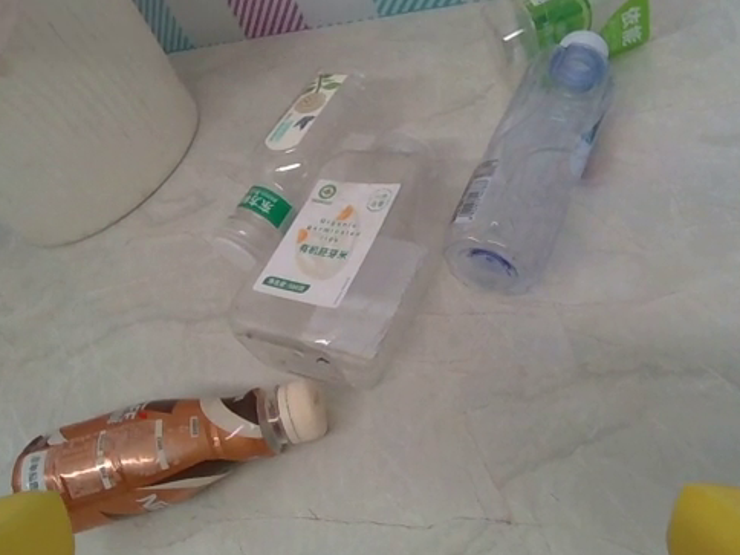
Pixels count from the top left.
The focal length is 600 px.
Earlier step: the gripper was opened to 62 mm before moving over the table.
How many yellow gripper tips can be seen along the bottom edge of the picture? There are two yellow gripper tips.
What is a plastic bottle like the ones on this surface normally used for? Holding drinks
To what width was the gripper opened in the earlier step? The gripper was opened to 62 mm.
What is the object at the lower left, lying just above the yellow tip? A brown, copper-coloured drink bottle
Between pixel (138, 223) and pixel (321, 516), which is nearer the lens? pixel (321, 516)
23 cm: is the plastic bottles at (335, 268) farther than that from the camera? yes
